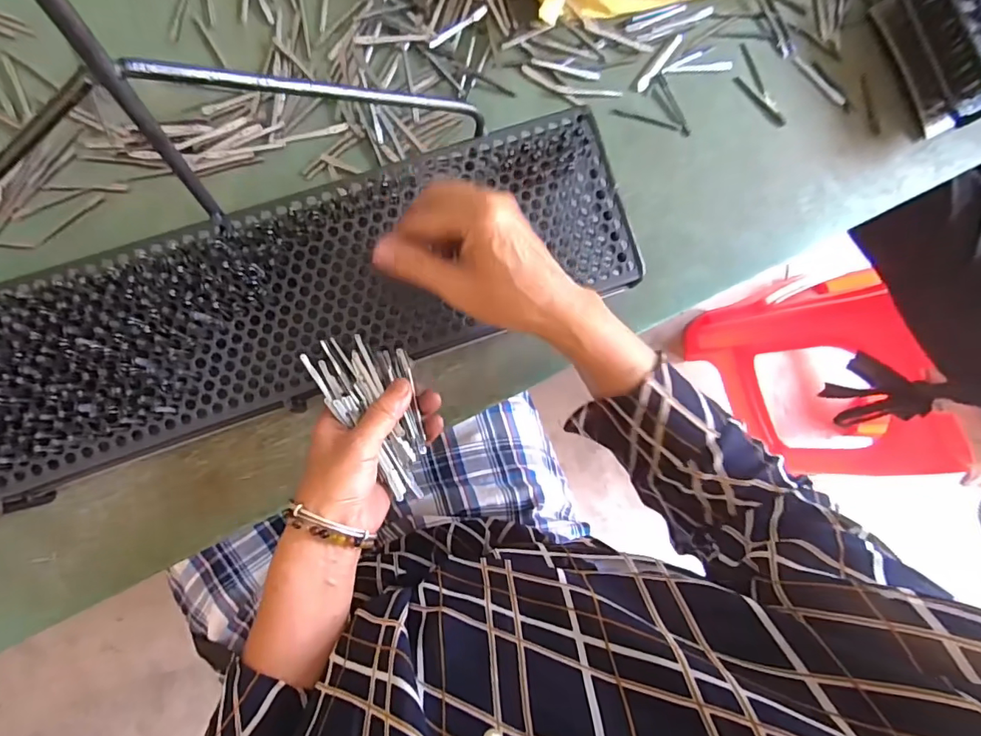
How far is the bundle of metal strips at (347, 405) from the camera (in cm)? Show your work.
Edges: (319, 342), (423, 495)
Actual size ≈ 13.2 cm
Size in pixels = √((423 - 319)² + (495 - 342)²) = 185 px
Focal length ≈ 500 px
Depth = focal length × actual size / size in pixels = 500 × 13.2 / 185 = 35.7 cm
